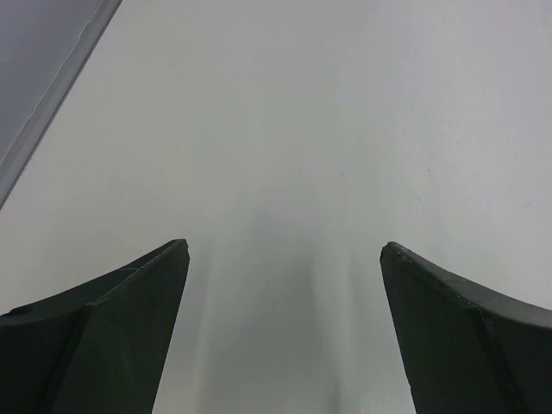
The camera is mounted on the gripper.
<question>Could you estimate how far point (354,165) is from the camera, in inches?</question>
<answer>9.8 inches</answer>
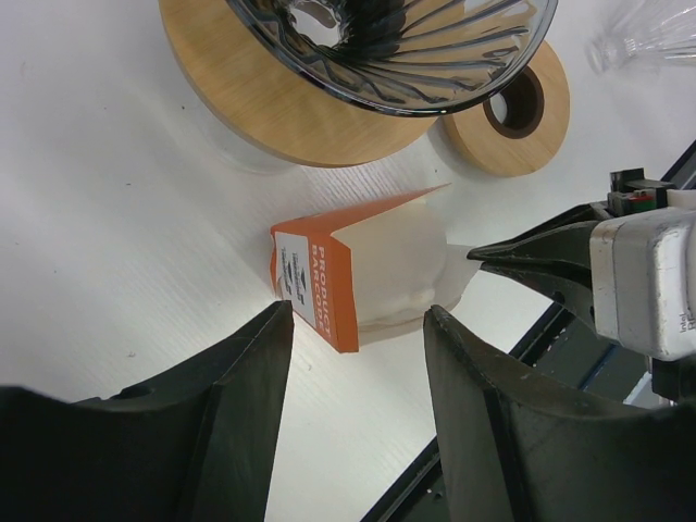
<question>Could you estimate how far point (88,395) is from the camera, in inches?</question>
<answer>10.3 inches</answer>
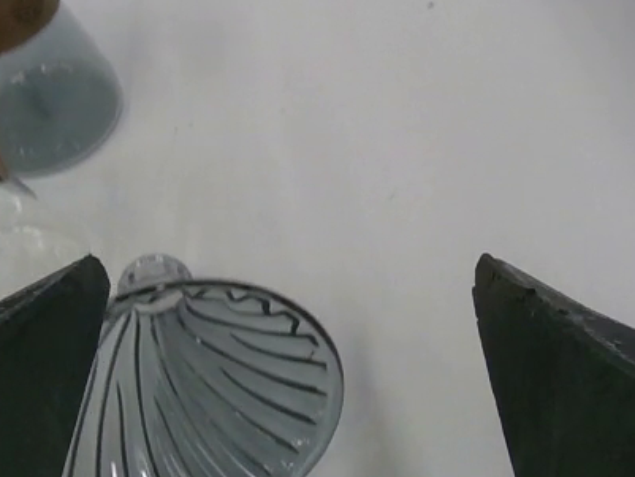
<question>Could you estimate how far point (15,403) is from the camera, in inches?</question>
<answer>4.0 inches</answer>
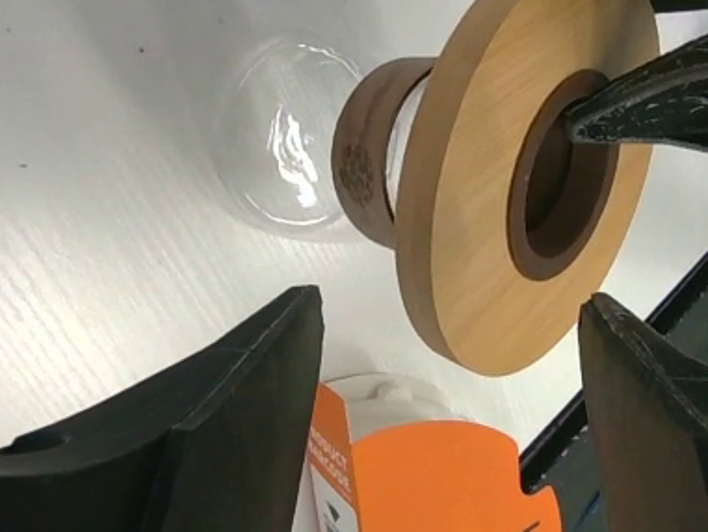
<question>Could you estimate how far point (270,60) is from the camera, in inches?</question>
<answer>12.1 inches</answer>
